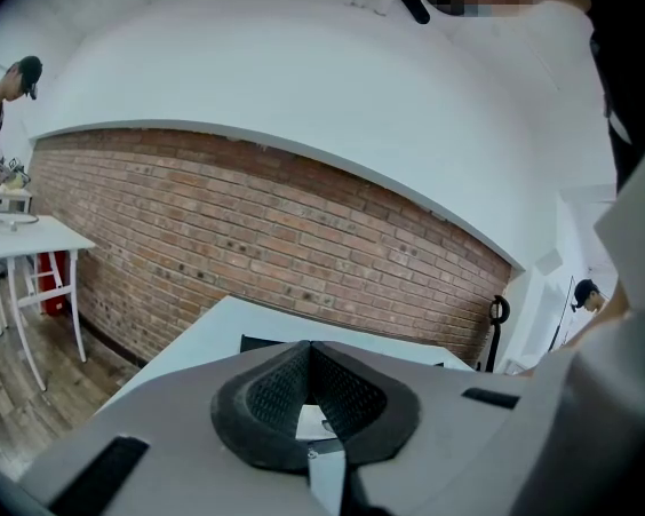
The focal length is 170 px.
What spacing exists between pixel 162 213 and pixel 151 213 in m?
0.076

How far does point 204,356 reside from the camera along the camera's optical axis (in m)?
0.319

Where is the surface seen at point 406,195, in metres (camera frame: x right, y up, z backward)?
(0.380, 0.281, -0.715)

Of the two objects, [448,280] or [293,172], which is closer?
[293,172]

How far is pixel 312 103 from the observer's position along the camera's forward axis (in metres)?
0.548

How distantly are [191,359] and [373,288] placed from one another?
75.2 centimetres

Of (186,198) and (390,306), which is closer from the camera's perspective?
(186,198)

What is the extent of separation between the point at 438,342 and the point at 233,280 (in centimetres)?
123.2

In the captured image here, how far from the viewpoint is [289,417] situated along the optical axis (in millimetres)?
75

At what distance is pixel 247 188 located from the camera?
0.674 m

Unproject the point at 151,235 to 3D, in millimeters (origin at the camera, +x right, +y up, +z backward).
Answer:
(-823, 111, -608)

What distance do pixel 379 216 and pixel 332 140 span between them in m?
0.395

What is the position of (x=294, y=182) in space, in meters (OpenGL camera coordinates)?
(-0.119, 0.329, -0.704)

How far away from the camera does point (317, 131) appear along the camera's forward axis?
566 millimetres

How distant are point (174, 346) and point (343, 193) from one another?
2.626ft

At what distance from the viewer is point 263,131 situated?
0.533m

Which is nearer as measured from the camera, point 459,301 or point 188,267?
point 188,267

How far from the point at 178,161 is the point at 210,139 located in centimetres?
19.1

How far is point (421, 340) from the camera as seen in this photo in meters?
0.874

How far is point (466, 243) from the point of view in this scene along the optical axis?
0.891 metres

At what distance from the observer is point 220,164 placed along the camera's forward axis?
0.639 m
